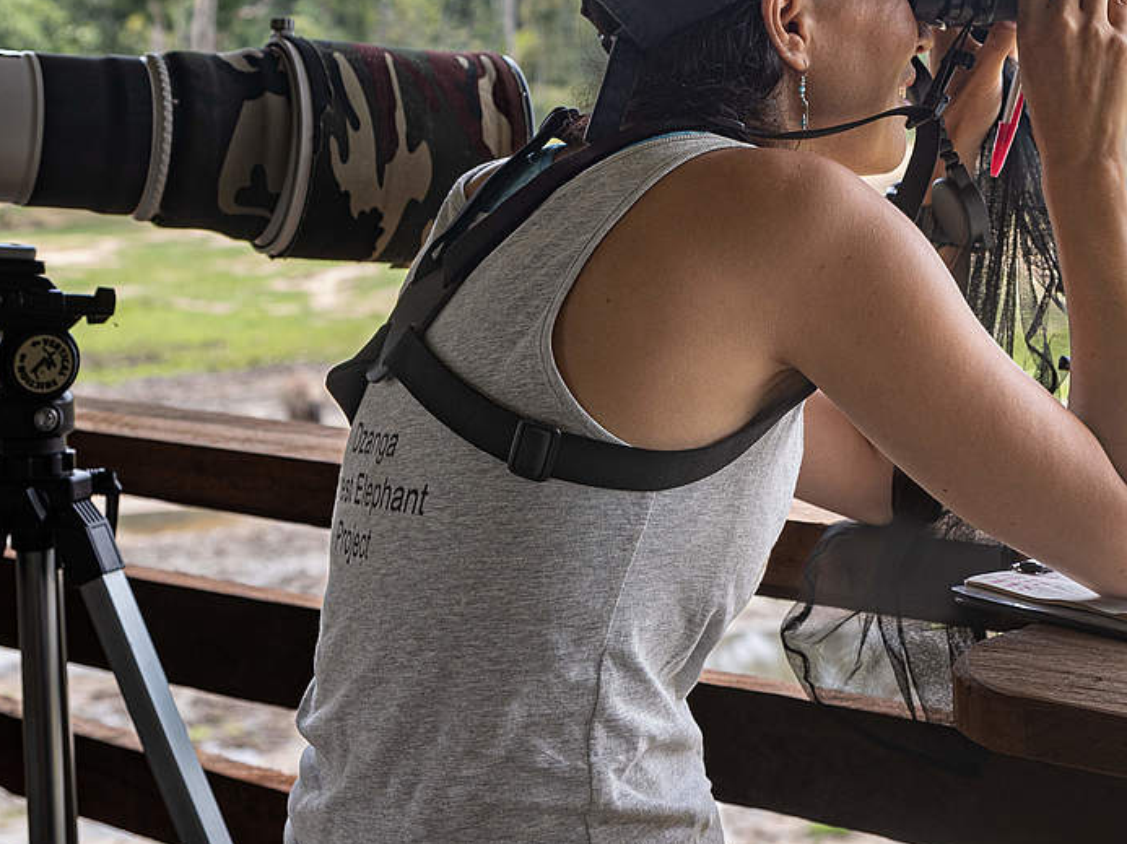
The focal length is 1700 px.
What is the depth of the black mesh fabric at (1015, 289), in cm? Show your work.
Endpoints: (1027, 115), (831, 695)
Physical size: about 38.9 cm
Size in pixels = sqrt((1027 - 831)^2 + (695 - 115)^2) = 612 px
Depth = focal length * physical size / size in pixels = 1700 * 38.9 / 612 = 108.1 cm
